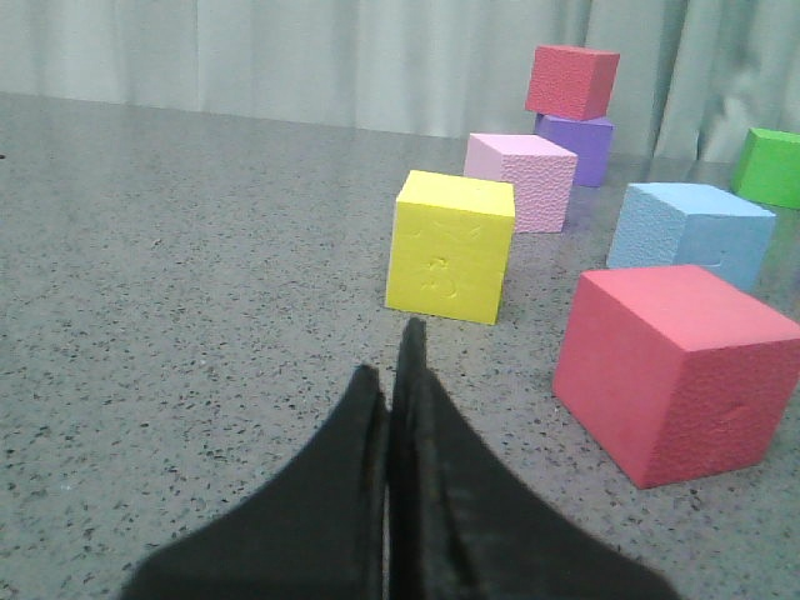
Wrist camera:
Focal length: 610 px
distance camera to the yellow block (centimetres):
30.4
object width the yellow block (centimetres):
5.9
